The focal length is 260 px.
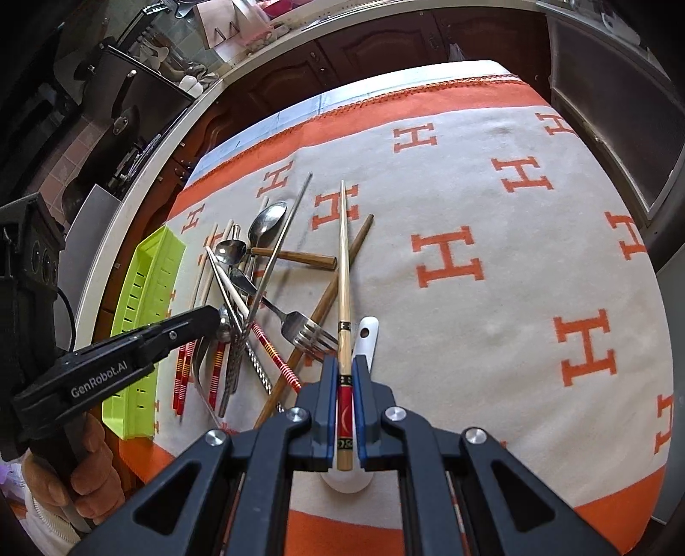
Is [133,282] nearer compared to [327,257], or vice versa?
[327,257]

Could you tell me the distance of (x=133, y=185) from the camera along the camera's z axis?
406mm

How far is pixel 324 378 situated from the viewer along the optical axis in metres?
0.102

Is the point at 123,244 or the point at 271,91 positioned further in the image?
the point at 271,91

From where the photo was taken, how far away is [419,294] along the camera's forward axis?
170mm

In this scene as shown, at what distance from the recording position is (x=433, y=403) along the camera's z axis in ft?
0.461

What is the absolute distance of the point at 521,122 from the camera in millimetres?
185

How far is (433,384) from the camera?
0.476ft

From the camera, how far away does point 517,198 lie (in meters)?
0.163

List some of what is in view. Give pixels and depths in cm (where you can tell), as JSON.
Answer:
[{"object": "bamboo chopstick", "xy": [343, 256]}, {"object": "beige cloth", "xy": [492, 239], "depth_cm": 16.2}]

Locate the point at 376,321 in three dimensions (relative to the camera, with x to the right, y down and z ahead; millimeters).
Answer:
(23, 18, 175)

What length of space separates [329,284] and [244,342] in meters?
0.090

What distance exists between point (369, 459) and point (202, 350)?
202 millimetres

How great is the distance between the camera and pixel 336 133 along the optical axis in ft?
0.943

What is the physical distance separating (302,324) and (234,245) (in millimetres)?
138

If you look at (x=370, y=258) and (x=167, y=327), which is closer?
(x=167, y=327)

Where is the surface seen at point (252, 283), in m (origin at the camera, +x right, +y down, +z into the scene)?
(-0.084, -0.011, 0.234)

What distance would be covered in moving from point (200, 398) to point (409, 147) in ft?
1.070
